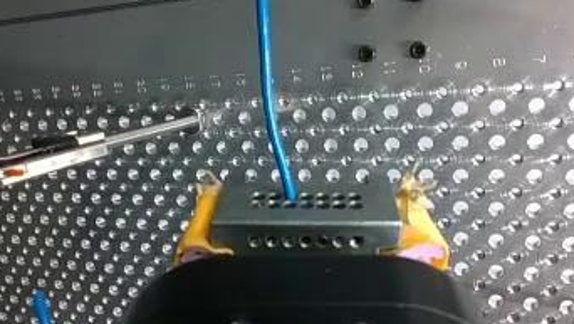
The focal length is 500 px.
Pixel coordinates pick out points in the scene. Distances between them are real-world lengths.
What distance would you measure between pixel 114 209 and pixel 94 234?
1.44 inches

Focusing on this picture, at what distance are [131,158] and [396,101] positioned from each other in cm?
20.6

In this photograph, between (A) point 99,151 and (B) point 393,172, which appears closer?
(A) point 99,151

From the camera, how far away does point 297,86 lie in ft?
1.066

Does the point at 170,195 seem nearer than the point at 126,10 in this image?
No

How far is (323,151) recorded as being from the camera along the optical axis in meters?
0.329

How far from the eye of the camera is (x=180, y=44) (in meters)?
0.350

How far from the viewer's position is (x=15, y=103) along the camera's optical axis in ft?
1.373

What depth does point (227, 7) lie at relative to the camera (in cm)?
33.1

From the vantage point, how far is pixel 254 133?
0.344 meters

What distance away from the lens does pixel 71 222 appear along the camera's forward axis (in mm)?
427

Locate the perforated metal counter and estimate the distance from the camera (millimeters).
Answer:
[537, 136], 279 millimeters

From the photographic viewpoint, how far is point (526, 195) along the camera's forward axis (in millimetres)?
288

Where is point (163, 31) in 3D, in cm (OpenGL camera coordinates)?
(-8.5, 9.0, -35.2)

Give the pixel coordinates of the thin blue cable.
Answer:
(266,69)

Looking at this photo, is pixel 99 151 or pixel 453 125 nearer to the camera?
pixel 99 151

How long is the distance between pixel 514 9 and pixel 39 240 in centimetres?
41.0

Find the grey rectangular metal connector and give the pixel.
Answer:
[306, 224]

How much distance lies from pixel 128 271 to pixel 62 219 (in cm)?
7.4

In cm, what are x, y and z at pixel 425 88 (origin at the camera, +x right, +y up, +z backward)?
(8.2, 4.4, -29.5)
